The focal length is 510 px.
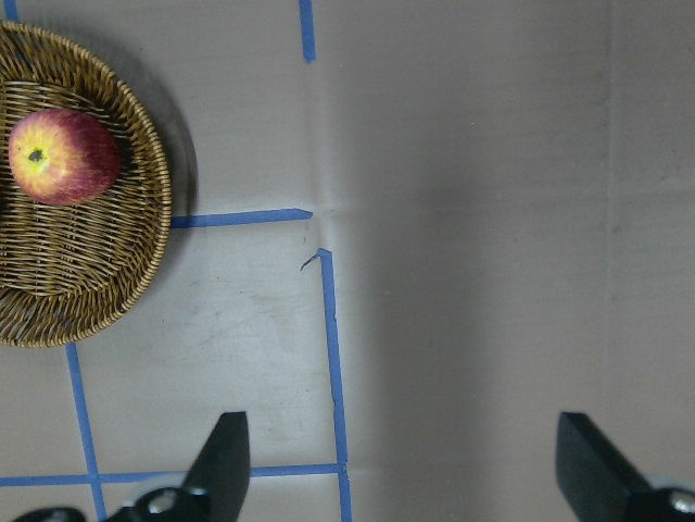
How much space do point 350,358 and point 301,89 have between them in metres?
0.232

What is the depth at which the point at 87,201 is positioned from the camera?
0.425 m

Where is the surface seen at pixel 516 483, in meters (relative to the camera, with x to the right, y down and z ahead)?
(0.149, 0.207, 0.472)

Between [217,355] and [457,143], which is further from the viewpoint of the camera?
[217,355]

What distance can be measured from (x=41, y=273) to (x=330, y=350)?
0.260 m

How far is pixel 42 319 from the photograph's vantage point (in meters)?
0.430

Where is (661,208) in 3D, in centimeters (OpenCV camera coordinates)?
(25.3, -4.3, 41.9)

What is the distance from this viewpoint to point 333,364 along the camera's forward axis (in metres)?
0.454

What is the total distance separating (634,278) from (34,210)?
0.515 metres

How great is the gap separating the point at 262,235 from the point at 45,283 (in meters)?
0.195

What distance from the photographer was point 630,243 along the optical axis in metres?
0.425

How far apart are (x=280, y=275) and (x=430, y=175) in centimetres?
15.3

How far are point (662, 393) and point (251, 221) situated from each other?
1.293ft

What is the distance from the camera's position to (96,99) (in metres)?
0.408

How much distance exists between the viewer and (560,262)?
0.429 metres

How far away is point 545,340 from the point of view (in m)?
0.443

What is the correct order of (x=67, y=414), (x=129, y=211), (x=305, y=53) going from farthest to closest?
(x=67, y=414) > (x=129, y=211) > (x=305, y=53)

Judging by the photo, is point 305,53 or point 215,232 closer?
point 305,53

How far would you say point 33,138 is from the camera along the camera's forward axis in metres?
0.365

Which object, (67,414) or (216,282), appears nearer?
(216,282)

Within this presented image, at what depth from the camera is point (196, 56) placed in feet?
1.328

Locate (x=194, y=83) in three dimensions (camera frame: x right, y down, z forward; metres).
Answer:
(-0.131, -0.143, 0.409)

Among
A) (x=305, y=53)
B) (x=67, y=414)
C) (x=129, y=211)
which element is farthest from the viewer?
(x=67, y=414)
